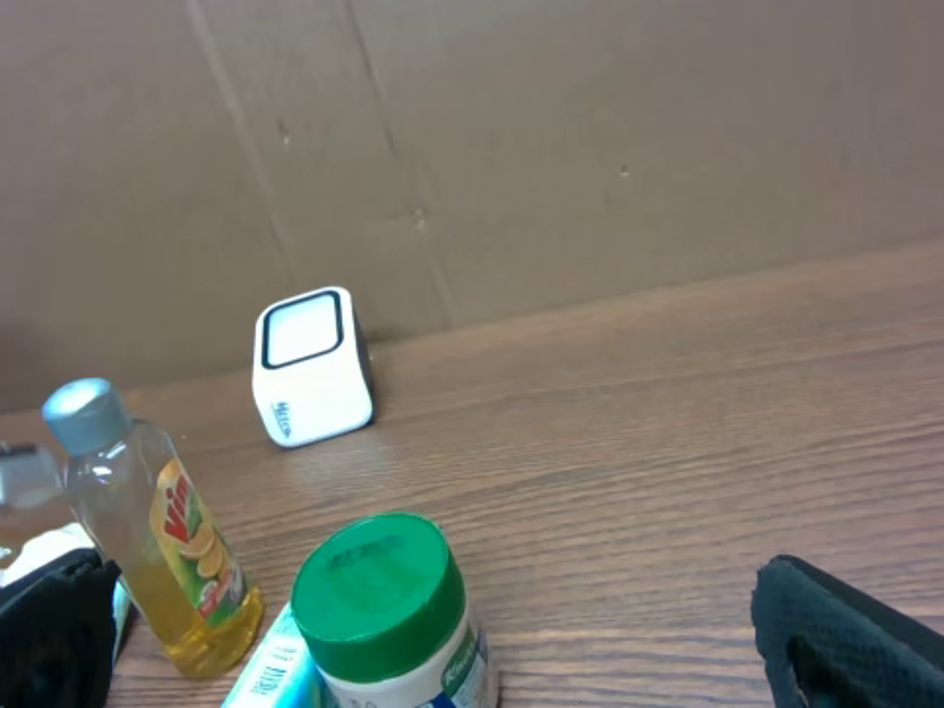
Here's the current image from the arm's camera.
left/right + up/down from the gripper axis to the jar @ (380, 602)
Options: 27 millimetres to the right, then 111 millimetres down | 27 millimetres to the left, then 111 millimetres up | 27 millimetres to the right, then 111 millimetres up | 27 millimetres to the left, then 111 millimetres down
27 millimetres to the left, then 111 millimetres down

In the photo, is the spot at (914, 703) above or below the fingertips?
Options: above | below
below

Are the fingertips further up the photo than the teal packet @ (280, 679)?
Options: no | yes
yes

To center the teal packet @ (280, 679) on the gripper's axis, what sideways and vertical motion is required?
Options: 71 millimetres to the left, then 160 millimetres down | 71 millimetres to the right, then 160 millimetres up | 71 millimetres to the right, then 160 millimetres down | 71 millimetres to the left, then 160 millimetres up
71 millimetres to the left, then 160 millimetres down

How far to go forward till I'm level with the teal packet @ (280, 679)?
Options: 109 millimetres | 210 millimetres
109 millimetres

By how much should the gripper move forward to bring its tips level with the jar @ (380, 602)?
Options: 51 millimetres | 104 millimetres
104 millimetres

